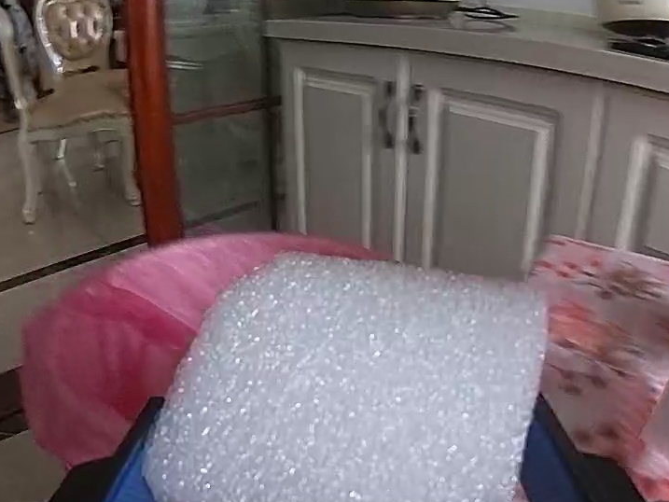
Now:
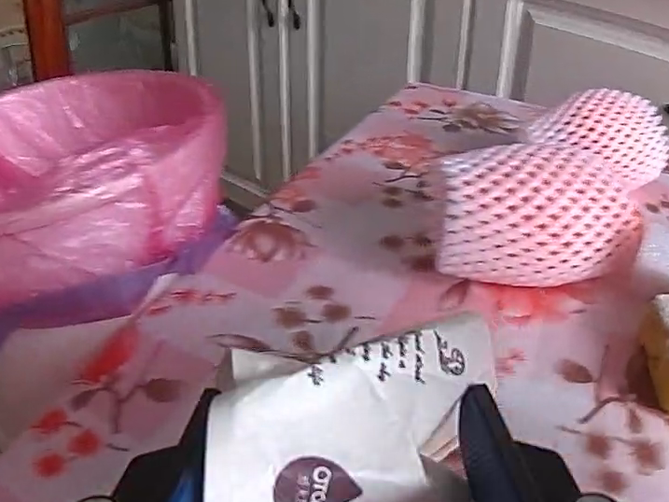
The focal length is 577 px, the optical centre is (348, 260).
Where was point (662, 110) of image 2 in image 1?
out of view
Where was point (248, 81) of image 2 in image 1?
[361, 200]
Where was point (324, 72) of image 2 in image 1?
[442, 199]
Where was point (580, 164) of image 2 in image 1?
out of view
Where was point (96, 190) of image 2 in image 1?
hidden
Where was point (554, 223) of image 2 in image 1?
out of view
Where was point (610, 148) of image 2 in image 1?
out of view
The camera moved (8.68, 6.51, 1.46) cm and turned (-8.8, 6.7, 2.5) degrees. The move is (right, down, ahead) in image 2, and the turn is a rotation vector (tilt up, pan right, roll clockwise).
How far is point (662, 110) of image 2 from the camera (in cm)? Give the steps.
In image 1: out of view, so can't triangulate
Estimated depth ~ 64.3 cm
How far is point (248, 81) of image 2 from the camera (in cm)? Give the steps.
In image 1: (361, 200)
Lens distortion: too large to triangulate
Estimated depth ~ 115.0 cm
